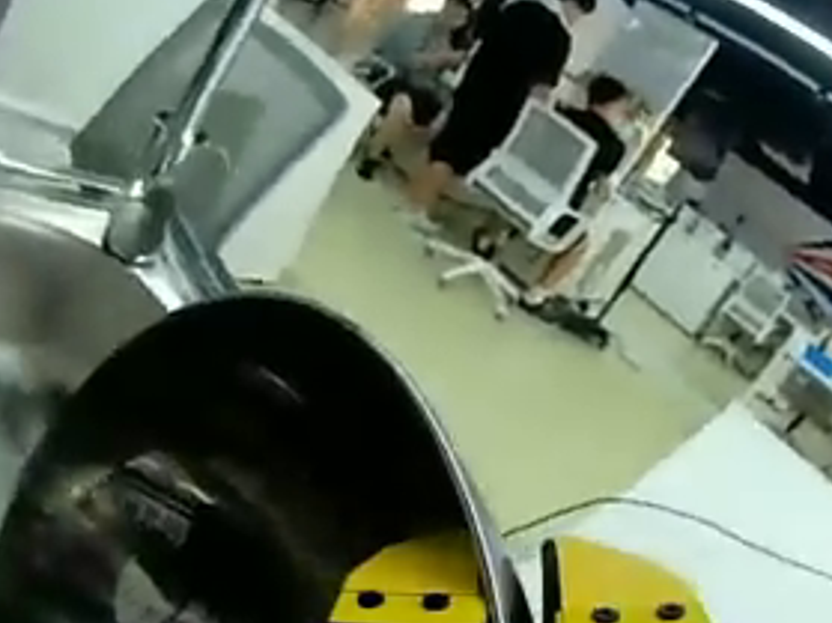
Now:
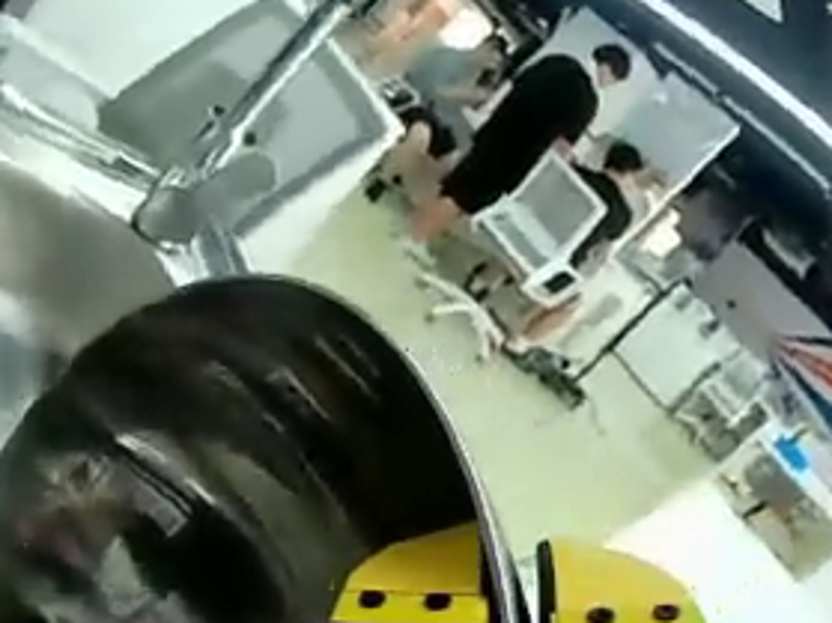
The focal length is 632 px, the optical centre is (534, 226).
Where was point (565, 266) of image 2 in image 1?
[565, 209]
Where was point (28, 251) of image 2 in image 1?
[16, 298]
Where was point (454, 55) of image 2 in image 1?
[422, 20]
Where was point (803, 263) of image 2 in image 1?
[804, 168]
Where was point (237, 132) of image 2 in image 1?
[186, 133]
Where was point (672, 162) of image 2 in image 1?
[656, 88]
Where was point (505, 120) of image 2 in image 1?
[481, 76]
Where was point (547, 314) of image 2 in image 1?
[558, 259]
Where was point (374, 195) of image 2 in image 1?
[366, 173]
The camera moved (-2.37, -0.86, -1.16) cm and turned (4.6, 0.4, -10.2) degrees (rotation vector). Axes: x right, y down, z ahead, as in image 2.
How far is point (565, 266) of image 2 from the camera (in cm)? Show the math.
Match in image 1: (565, 209)
Lens distortion: small
Without the rotation = (565, 209) rotated by (-4.6, -0.4, 10.2) degrees = (559, 265)
Parallax in x = 559 - 565 = -6 px, too small to triangulate
Depth by eye ~ 312.7 cm
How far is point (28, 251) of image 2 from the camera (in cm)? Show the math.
Match in image 1: (16, 298)
Lens distortion: too large to triangulate
Depth by eye ~ 33.5 cm
